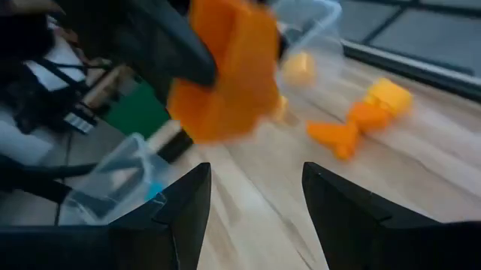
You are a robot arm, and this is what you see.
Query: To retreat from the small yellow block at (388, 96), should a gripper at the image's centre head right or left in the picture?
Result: left
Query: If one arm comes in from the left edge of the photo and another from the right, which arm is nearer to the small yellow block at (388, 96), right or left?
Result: right
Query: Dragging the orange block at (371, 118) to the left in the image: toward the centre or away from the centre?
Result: toward the centre
